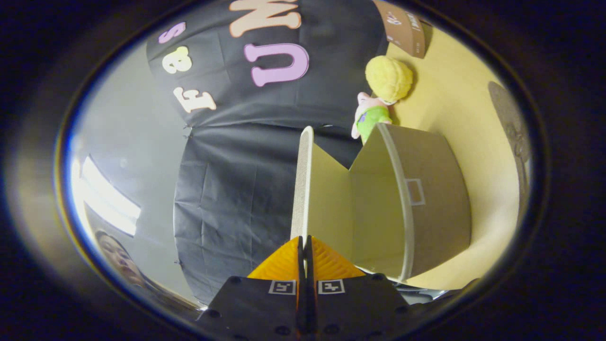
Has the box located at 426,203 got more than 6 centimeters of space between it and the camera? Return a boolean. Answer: true
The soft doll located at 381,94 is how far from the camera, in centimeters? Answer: Its depth is about 35 centimeters.
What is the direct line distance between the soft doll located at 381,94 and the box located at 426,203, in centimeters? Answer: My estimate is 37 centimeters.
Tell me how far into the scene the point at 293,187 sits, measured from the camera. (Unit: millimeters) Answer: About 903 millimeters.
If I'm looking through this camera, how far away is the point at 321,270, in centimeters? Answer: 8 centimeters or so.
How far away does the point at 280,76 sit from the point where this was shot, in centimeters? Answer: It's roughly 63 centimeters from the lens.
